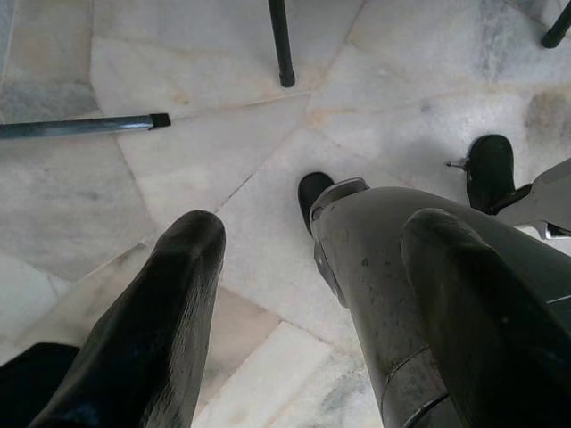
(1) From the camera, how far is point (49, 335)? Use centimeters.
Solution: about 64.2 centimeters
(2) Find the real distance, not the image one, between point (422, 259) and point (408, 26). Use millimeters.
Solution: about 575 millimeters
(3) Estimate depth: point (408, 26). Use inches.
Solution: about 21.7 inches
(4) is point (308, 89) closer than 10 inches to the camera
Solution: no
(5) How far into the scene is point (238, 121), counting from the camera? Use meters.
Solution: about 0.578 meters
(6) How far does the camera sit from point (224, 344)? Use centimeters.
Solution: about 63.1 centimeters
